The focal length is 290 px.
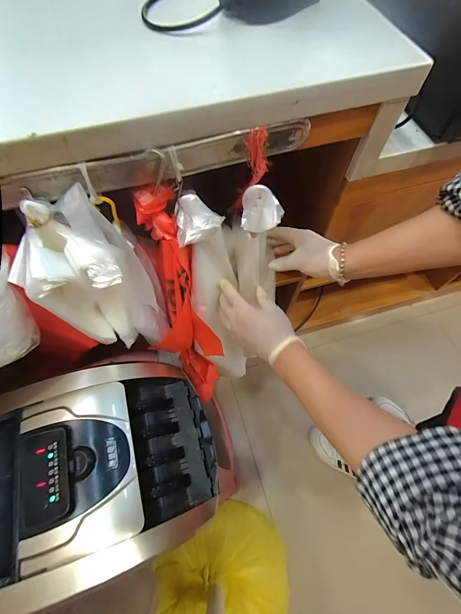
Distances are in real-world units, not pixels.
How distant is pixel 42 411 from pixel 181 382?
20.3 cm

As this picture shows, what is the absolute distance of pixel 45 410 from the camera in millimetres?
362

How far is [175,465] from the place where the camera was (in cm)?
42.4

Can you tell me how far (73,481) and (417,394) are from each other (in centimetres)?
101.5

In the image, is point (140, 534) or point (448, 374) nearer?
point (140, 534)

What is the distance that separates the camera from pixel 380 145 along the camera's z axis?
35.0cm

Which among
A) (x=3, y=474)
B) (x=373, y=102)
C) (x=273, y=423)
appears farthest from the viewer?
(x=273, y=423)

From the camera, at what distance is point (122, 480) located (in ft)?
1.099

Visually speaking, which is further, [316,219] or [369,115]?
[316,219]

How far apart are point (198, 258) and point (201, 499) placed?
1.144ft

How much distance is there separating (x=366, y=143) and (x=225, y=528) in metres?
0.926

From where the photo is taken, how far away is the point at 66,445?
33.8 cm

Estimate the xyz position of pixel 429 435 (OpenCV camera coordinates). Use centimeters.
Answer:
(16.4, 10.6, 23.7)

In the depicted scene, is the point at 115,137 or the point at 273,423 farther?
the point at 273,423

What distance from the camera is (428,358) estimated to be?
101.8 cm

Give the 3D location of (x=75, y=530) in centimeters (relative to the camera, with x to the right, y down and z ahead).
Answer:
(-16.5, 23.7, 30.1)

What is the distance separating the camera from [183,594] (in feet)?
2.233

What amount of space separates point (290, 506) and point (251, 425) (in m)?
0.249

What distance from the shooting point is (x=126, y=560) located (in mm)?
300

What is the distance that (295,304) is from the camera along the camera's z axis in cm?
99.3

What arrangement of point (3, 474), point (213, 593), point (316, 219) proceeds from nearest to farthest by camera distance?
point (3, 474), point (316, 219), point (213, 593)

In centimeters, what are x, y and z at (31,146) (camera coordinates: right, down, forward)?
(-16.3, -13.2, 23.6)

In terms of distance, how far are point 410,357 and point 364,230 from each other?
0.740m
